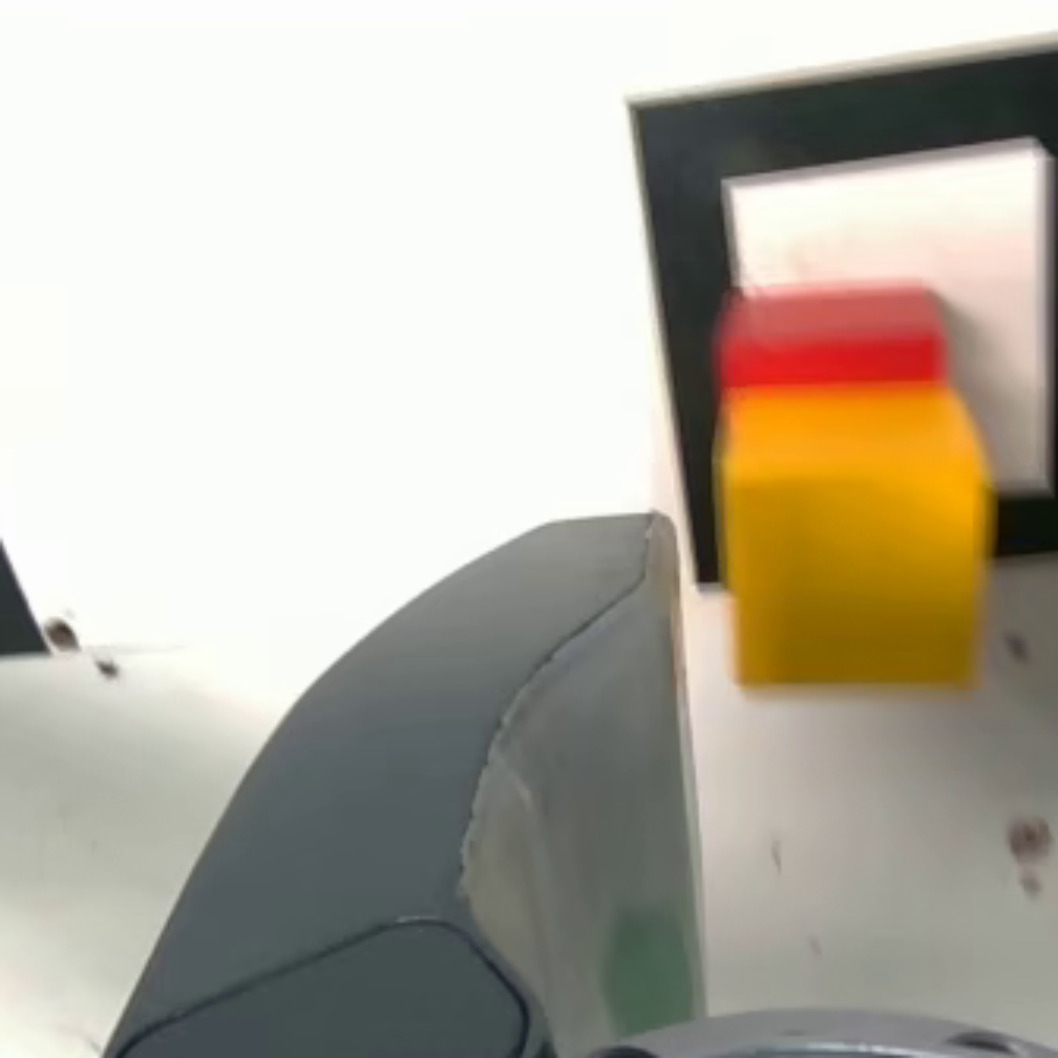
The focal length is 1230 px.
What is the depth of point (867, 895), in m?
0.323
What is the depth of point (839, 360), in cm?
21.8
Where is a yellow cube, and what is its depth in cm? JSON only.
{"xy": [854, 495], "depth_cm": 18.8}
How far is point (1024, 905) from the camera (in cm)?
31.9
